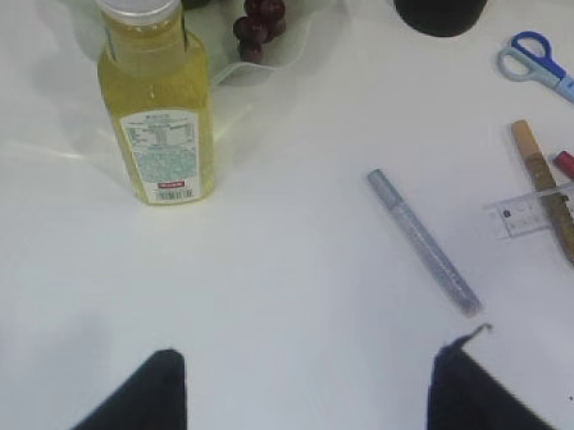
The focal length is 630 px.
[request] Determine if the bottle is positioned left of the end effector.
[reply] yes
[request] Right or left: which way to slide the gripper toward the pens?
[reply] right
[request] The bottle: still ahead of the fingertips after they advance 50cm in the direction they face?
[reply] no
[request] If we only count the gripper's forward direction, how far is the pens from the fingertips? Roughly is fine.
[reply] 32cm
